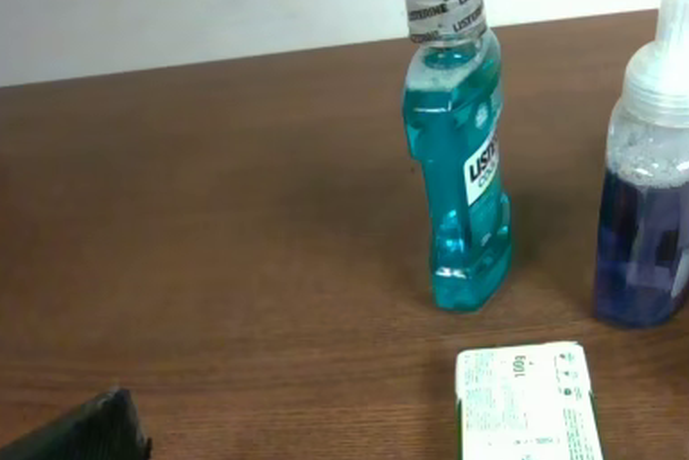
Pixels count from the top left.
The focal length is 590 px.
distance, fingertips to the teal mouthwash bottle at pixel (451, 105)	16 centimeters
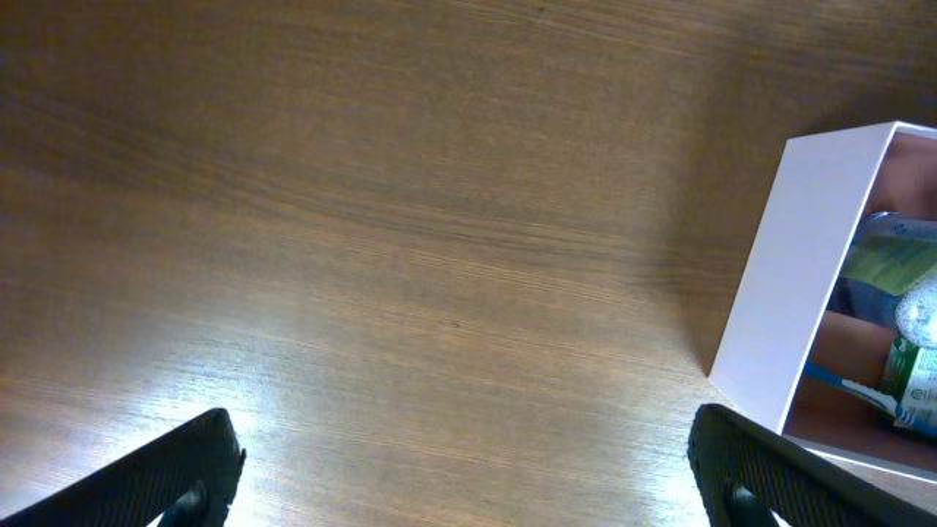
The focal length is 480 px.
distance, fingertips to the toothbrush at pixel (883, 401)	40 centimeters
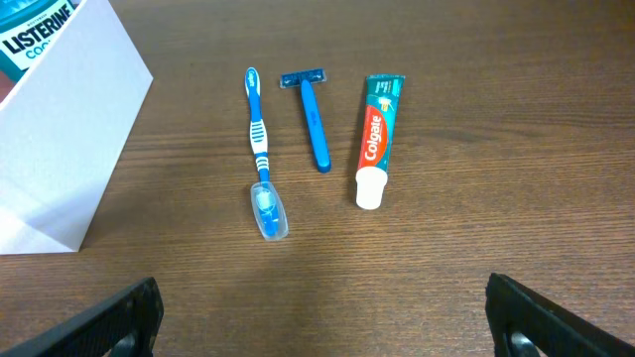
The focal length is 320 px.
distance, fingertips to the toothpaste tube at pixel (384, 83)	23 centimeters
